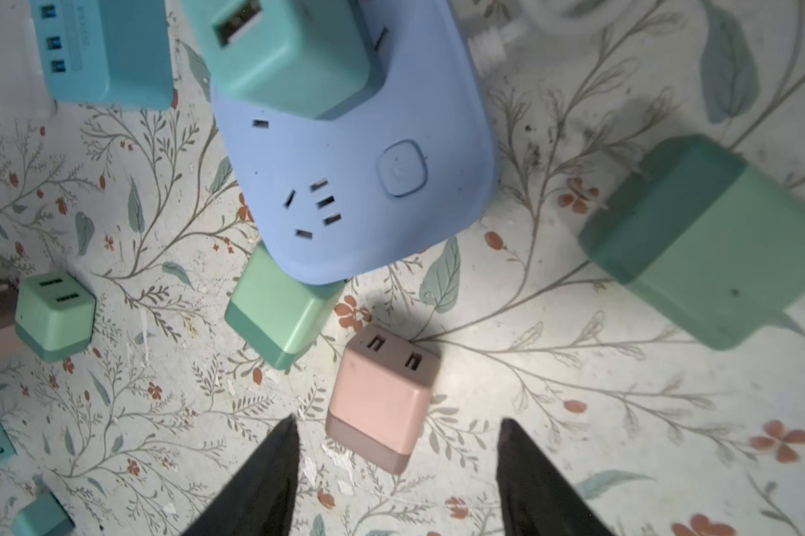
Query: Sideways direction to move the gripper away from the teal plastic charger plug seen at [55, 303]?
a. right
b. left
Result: a. right
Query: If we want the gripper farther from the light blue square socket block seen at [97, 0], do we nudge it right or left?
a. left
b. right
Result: b. right
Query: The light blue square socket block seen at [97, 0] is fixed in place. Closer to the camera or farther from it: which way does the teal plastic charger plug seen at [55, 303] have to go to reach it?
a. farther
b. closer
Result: b. closer
